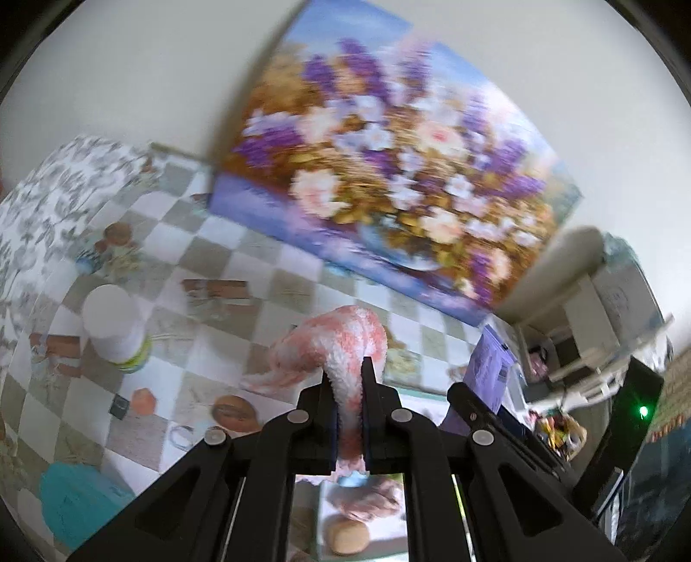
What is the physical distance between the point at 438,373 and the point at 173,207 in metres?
0.513

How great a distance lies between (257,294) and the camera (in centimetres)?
33.8

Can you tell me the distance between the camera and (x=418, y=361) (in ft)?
1.347

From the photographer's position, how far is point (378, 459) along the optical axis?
0.212 feet

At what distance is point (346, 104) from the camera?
11.07 inches

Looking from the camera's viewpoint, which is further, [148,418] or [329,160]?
[329,160]

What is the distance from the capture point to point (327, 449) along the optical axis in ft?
0.226

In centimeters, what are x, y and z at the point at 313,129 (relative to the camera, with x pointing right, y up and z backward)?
(-4.1, 22.4, -30.1)

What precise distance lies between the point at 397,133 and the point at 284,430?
1.198ft

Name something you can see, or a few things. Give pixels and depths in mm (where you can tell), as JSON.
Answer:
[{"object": "white cylinder", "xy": [112, 324]}, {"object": "large flower painting", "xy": [389, 173], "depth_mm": 344}, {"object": "checkered table", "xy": [215, 242], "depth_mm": 344}, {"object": "pink-and-white fluffy cloth", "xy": [332, 346], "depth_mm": 100}]

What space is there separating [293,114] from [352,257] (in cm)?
24.0

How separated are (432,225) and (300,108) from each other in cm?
26.6

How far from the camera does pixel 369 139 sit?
313 millimetres

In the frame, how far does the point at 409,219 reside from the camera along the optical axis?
1.274 ft

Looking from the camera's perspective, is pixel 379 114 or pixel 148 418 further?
pixel 379 114

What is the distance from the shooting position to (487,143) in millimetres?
308

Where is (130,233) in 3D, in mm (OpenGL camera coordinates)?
(-304, 90, -277)
